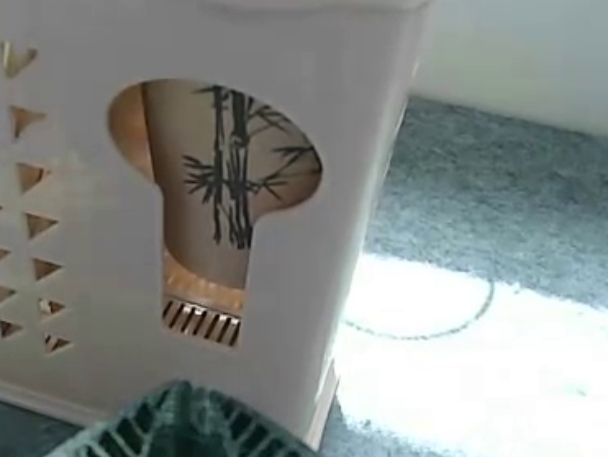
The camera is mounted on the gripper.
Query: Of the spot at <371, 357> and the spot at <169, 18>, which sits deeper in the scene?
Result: The spot at <371, 357>.
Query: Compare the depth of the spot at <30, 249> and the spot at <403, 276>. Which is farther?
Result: The spot at <403, 276>.
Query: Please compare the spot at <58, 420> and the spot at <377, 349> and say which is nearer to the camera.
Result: The spot at <58, 420>.
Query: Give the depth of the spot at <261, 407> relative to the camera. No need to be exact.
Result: 8 inches.
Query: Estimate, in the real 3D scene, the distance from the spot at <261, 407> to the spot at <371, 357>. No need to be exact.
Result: 3 inches.
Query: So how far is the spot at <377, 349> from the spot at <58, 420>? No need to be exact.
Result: 5 inches.
